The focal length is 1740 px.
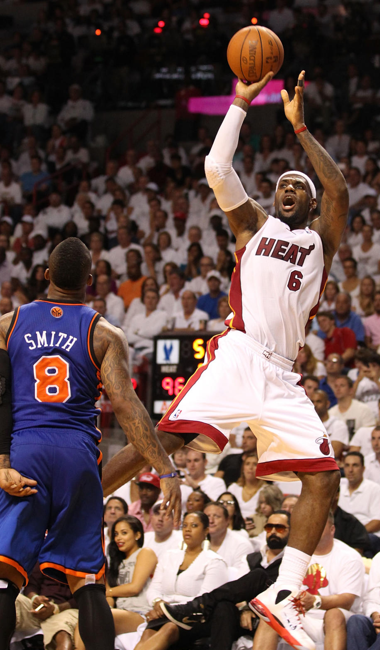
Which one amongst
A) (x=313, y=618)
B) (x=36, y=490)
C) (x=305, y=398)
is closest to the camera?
(x=36, y=490)

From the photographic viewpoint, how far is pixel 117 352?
8.98 meters

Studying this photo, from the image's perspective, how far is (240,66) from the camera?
10.6 metres

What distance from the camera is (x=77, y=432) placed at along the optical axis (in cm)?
889

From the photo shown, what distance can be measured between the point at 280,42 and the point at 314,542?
315 centimetres

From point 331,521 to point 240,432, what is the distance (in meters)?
6.94

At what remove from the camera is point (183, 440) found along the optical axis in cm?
994

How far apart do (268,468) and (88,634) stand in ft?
6.29

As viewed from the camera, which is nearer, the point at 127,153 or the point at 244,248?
the point at 244,248

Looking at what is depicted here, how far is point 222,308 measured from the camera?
22609mm

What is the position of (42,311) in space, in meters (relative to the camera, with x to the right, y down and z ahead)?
(-0.77, -0.07, 9.09)

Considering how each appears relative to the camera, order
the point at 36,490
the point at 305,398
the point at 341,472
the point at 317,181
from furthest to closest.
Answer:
the point at 317,181 → the point at 341,472 → the point at 305,398 → the point at 36,490

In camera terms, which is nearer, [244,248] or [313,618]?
[244,248]

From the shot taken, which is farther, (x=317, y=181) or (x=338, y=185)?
(x=317, y=181)

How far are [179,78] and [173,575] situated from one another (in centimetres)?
2413

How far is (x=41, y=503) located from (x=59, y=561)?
0.31 meters

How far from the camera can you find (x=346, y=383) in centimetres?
1968

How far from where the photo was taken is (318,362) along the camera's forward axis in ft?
70.7

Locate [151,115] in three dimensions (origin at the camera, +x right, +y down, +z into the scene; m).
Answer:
(-0.83, -4.58, 37.95)

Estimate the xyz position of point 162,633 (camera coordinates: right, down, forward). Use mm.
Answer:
(-216, 2449, 13762)

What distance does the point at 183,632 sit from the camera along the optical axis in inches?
550

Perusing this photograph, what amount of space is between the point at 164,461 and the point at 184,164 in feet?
81.6

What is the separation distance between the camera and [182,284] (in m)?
25.6
